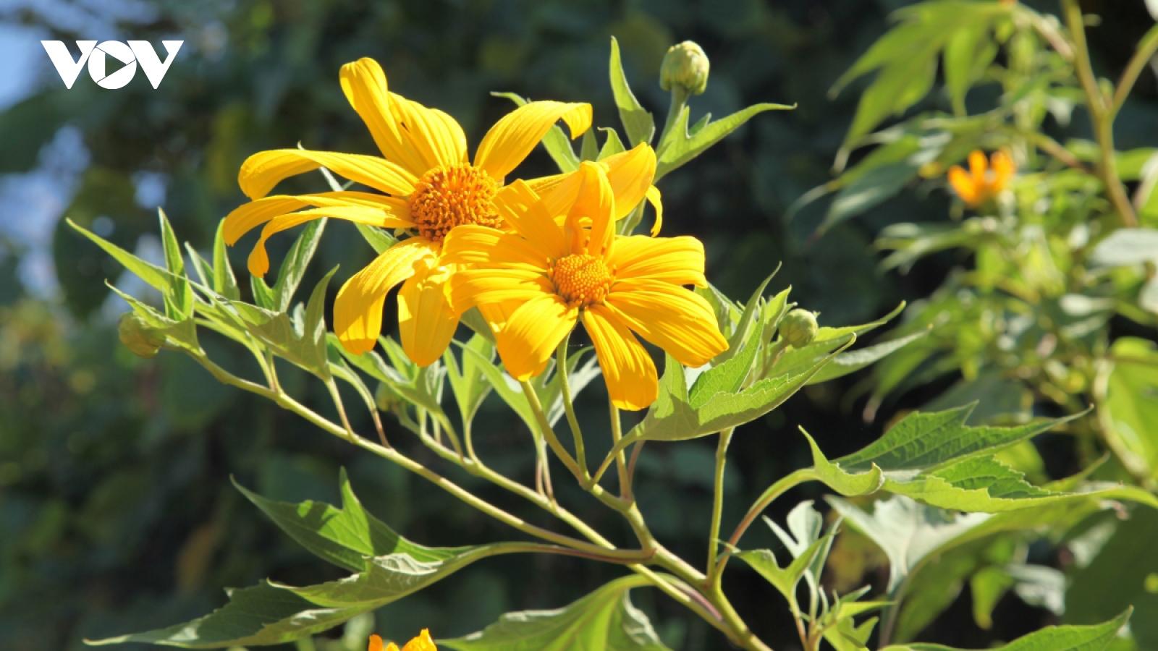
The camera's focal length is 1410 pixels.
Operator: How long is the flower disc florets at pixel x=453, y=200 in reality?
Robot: It's 26 millimeters long.
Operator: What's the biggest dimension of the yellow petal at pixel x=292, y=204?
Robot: around 49 millimeters
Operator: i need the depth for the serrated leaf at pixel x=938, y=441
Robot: Depth: 415 millimeters.
